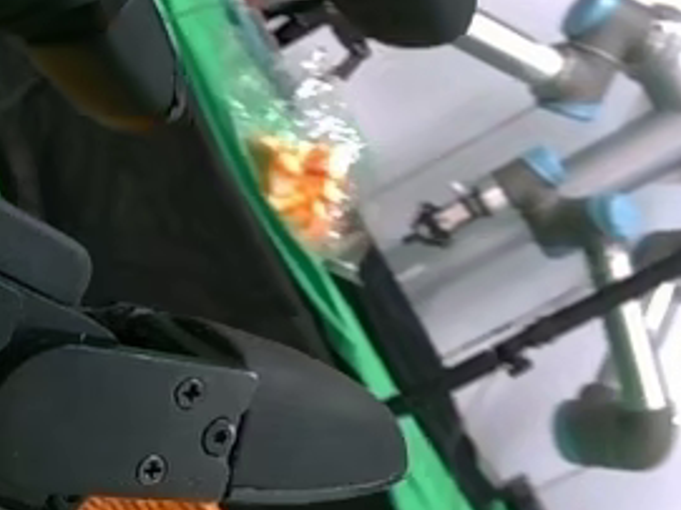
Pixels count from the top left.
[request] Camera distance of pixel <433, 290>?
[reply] 188.0 cm
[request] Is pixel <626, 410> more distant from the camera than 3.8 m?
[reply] No
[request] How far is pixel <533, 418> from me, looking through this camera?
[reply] 210.6 cm
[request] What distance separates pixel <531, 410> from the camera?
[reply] 210.4 cm
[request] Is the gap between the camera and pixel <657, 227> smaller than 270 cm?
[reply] Yes
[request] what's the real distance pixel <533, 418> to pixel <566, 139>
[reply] 58.7 cm
